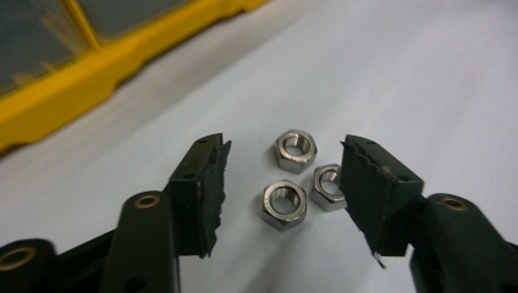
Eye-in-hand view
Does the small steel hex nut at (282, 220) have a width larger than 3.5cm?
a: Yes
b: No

b

